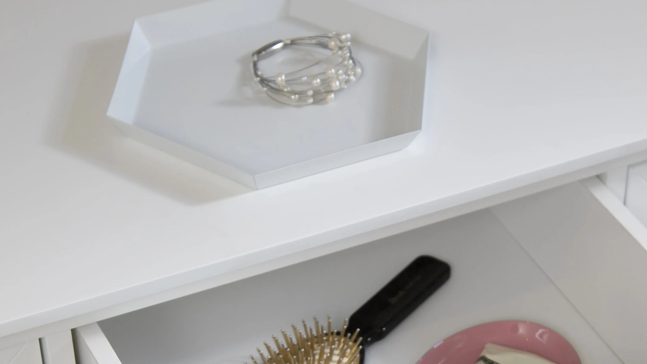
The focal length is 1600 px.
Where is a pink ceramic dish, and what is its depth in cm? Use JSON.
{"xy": [462, 357], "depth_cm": 106.4}
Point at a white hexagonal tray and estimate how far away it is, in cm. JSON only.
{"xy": [235, 111], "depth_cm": 102.7}
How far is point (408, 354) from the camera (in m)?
1.068
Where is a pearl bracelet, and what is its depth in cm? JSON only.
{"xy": [312, 74], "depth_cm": 104.4}
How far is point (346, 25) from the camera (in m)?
1.091
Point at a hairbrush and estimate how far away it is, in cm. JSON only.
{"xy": [324, 360], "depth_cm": 102.6}
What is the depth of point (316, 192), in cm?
95.4
